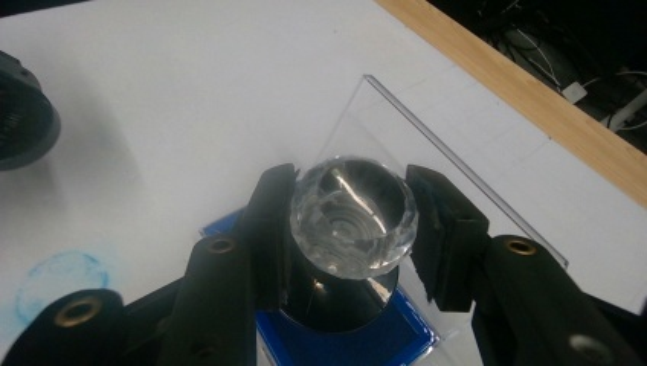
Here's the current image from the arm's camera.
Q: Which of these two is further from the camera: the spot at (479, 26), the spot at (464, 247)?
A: the spot at (479, 26)
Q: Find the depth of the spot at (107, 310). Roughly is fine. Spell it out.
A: six centimetres
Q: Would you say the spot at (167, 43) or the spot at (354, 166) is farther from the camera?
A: the spot at (167, 43)
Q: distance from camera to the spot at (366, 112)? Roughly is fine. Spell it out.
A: thirty centimetres
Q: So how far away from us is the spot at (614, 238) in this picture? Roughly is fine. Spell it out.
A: twenty-six centimetres
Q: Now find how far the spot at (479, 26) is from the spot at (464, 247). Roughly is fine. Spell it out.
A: one hundred seventy-seven centimetres
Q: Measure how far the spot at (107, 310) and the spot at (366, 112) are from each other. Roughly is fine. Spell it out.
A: twenty-seven centimetres
